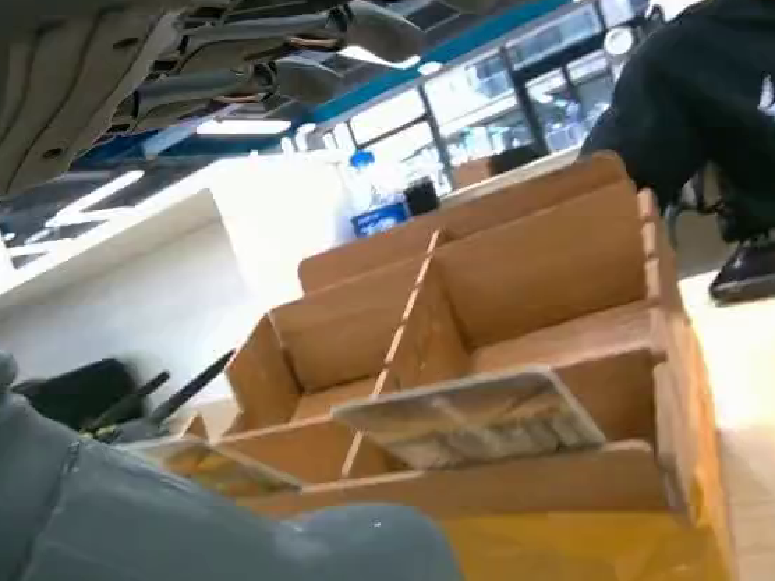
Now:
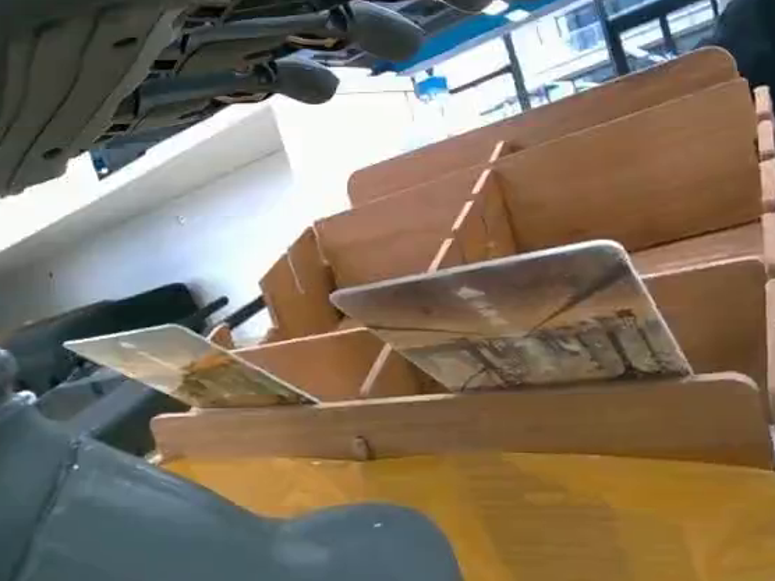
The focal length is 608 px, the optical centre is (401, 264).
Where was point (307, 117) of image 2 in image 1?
[247, 197]
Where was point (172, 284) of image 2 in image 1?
[106, 360]
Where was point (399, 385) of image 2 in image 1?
[371, 464]
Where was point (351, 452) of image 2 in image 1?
hidden
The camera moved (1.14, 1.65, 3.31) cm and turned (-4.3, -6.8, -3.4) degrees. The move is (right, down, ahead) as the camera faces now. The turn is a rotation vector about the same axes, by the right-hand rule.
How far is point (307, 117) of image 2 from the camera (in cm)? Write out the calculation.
Match in image 1: (247, 197)
Lens distortion: small
Without the rotation = (247, 197) rotated by (4.3, 6.8, 3.4) degrees = (326, 145)
Disparity in y = 145 - 117 = 28 px
Pixels from centre = 145 - 264 = -119 px
Depth = (focal length * move down - pixels from centre * move ahead) / disparity = (608 * 1.65 - (-119) * 3.31) / 28 = (1003.2 - (-393.89)) / 28 = 1397.09 / 28 = 49.9 cm
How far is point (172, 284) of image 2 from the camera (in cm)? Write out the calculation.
Match in image 1: (106, 360)
Lens distortion: small
Without the rotation = (106, 360) rotated by (4.3, 6.8, 3.4) degrees = (189, 296)
Disparity in x = 189 - 172 = 17 px
Pixels from centre = 189 - 401 = -212 px
Depth = (focal length * move right - pixels from centre * move ahead) / disparity = (608 * 1.14 - (-212) * 3.31) / 17 = (693.12 - (-701.72)) / 17 = 1394.84 / 17 = 82.0 cm
